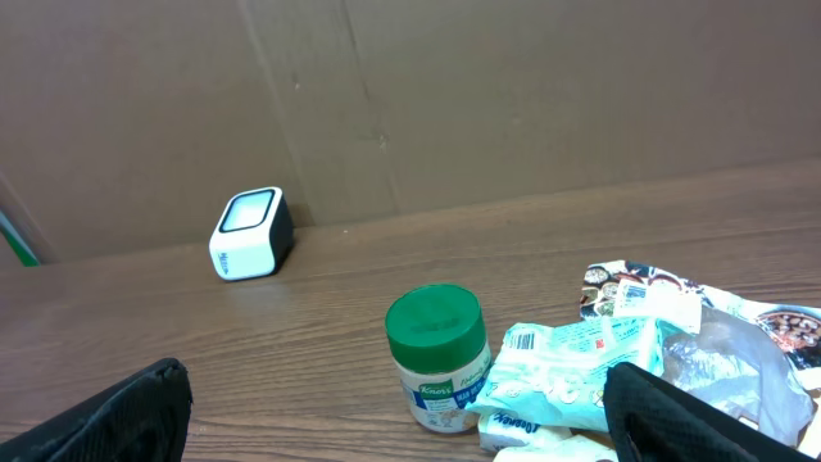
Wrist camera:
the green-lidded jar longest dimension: 102 millimeters
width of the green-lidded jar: 62 millimeters
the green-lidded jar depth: 253 millimeters
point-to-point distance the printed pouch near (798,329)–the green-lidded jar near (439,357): 224 millimeters
